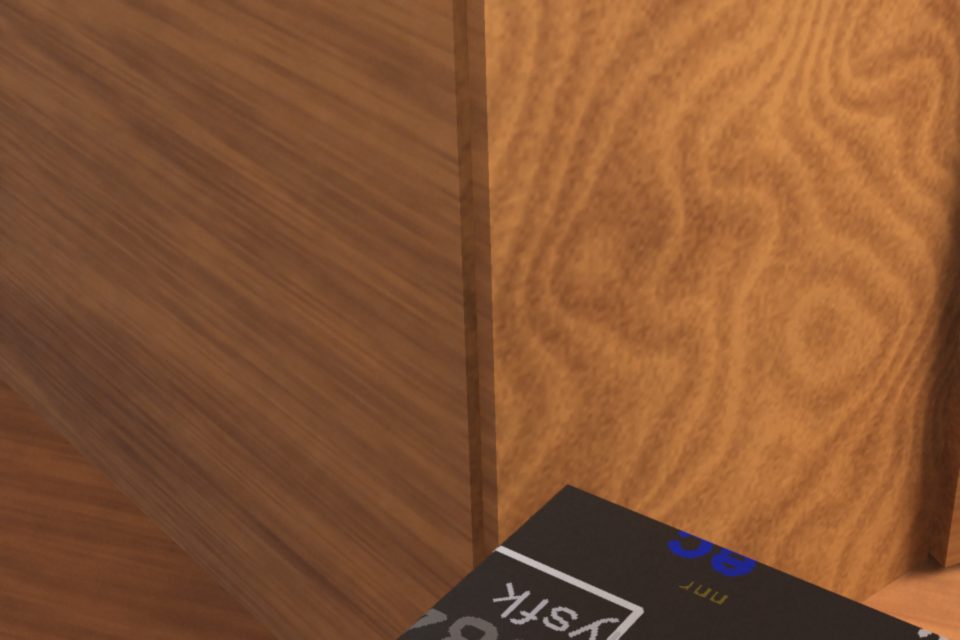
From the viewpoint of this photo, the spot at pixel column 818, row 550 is 20 in away.
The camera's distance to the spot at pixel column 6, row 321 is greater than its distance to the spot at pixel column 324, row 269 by 8 in.
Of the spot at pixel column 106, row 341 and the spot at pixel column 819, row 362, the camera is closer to the spot at pixel column 819, row 362.
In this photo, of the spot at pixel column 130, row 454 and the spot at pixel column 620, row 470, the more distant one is the spot at pixel column 130, row 454.
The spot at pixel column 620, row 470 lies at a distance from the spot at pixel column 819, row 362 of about 3 in.
